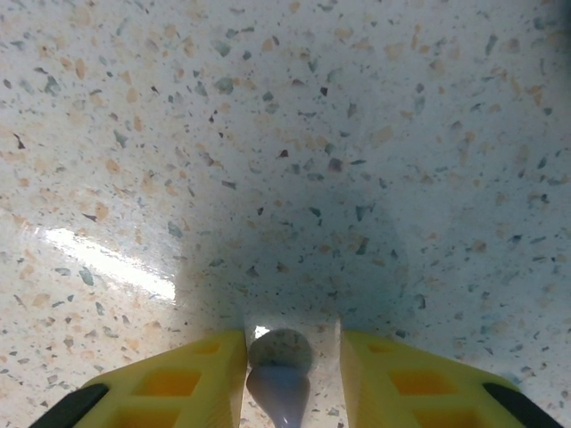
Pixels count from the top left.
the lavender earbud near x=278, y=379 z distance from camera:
0.086 m
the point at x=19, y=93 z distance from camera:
0.073 m
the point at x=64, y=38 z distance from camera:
0.070 m
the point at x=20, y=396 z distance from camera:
0.099 m
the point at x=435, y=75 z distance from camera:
0.072 m
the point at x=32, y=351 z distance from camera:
0.094 m
